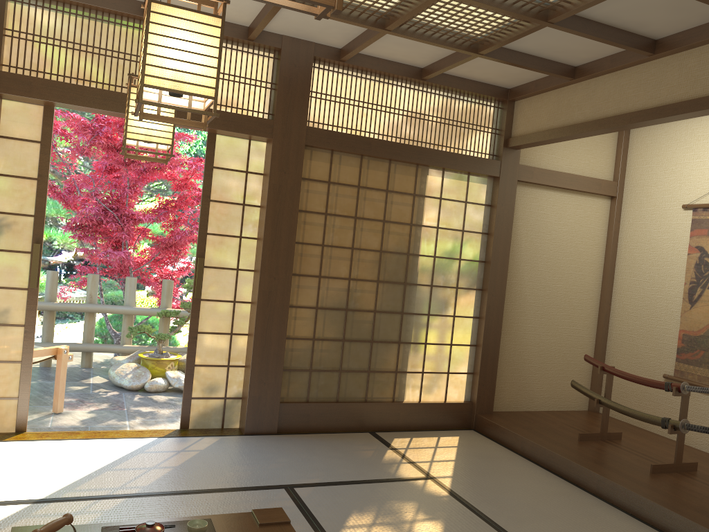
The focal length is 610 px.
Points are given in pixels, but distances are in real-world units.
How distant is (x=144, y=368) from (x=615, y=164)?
505 cm

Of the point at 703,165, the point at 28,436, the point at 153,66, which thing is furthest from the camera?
the point at 703,165

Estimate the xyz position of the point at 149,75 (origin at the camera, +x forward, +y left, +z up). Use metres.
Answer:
(1.76, 0.59, 0.55)

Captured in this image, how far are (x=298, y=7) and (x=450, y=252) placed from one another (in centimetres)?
448

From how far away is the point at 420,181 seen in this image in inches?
203

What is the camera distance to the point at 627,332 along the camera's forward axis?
5729 mm

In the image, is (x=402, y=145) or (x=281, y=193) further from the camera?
(x=402, y=145)

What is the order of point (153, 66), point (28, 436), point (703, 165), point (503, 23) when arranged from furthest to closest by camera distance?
point (703, 165) > point (28, 436) > point (503, 23) > point (153, 66)

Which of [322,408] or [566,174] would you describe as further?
[566,174]

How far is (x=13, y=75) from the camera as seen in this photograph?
3.90 m

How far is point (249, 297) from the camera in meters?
4.77

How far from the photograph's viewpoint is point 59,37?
406 cm

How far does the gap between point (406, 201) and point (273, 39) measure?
1647 mm

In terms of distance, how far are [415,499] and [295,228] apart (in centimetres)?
211

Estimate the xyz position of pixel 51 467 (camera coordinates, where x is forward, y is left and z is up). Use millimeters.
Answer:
(3634, 1793, -1190)

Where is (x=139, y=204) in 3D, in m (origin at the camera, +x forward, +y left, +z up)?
(10.27, 3.60, 1.04)

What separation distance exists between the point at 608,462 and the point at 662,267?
1969 mm

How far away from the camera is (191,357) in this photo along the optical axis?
4618mm

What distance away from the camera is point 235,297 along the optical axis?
4.73 meters

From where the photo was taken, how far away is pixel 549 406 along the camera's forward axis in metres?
5.82

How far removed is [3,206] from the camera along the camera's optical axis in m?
4.09

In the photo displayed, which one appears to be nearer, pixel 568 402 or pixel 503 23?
pixel 503 23

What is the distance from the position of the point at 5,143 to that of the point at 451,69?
3.32 m
